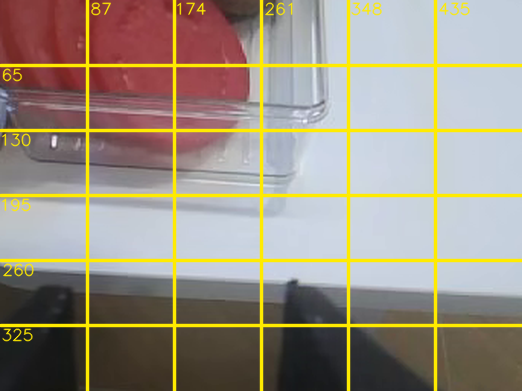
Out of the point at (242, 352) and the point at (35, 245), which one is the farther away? The point at (242, 352)
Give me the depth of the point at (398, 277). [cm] Approx. 31.1 centimetres
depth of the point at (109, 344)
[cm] Approx. 118.3 centimetres
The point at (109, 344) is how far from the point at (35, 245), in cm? Approx. 92.2 centimetres
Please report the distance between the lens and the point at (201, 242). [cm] Approx. 31.0 centimetres
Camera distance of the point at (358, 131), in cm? Approx. 35.4 centimetres
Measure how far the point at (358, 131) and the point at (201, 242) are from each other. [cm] Approx. 9.7 centimetres
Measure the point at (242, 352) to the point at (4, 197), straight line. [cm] Approx. 92.7 centimetres
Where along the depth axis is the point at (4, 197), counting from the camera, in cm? Approx. 31.2 centimetres
